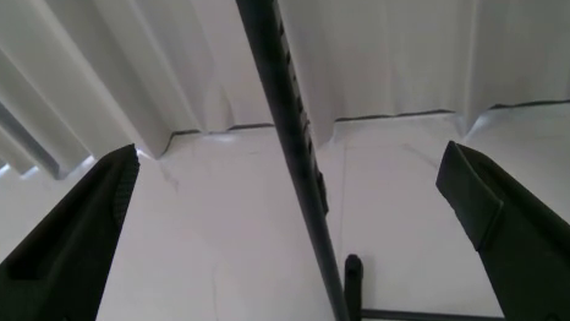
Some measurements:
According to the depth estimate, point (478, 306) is 78.8 cm from the camera.
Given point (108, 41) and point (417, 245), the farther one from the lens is point (108, 41).
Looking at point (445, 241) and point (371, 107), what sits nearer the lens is point (445, 241).
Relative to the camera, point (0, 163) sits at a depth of 140.8 cm.
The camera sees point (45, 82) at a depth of 110.1 cm.
